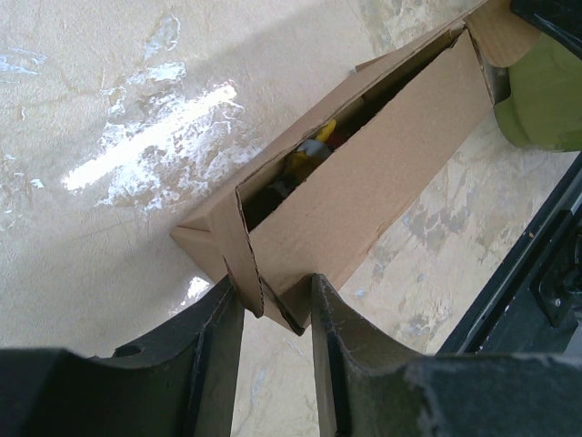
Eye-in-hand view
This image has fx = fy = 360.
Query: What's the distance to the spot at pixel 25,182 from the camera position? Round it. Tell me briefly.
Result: 0.17 meters from the camera.
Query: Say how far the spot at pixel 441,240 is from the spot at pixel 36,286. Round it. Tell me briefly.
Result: It's about 0.30 meters.
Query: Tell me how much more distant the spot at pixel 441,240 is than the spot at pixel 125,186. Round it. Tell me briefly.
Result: 0.13 meters behind.
